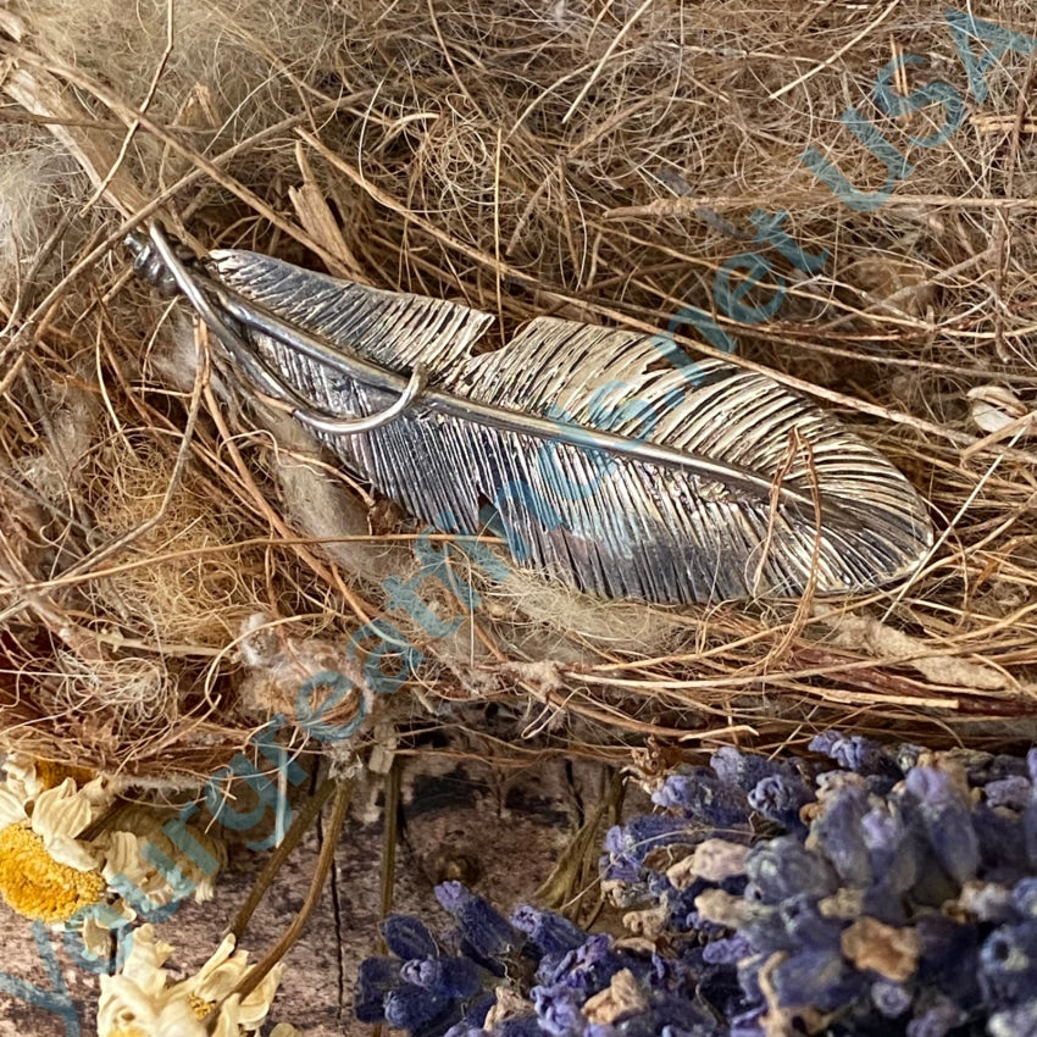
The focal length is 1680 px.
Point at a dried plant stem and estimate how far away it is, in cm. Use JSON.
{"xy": [308, 903], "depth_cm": 12.3}
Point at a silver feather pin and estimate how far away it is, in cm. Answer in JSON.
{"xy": [561, 434], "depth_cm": 11.9}
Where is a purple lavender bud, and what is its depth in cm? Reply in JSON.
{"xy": [946, 821], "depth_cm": 9.6}
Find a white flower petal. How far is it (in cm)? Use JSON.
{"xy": [61, 811], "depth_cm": 12.4}
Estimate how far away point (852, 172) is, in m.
0.12
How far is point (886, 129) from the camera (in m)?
0.12
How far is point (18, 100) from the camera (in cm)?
12.4
